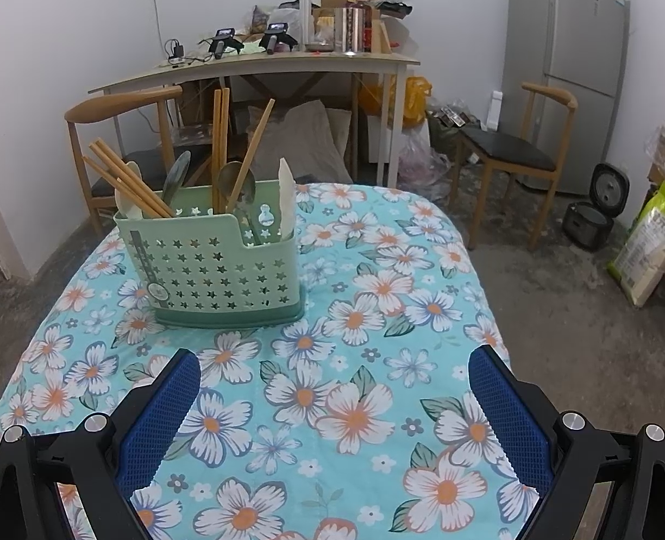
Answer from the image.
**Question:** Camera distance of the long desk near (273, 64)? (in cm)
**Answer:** 87.7 cm

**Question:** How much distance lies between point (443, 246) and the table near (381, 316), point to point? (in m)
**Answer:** 0.173 m

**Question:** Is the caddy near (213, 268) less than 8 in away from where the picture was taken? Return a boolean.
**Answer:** false

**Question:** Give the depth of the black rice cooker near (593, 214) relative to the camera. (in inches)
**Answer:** 50.8 in

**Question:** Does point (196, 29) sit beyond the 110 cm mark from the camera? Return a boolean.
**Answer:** true

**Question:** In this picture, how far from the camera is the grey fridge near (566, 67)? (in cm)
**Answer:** 124.0 cm

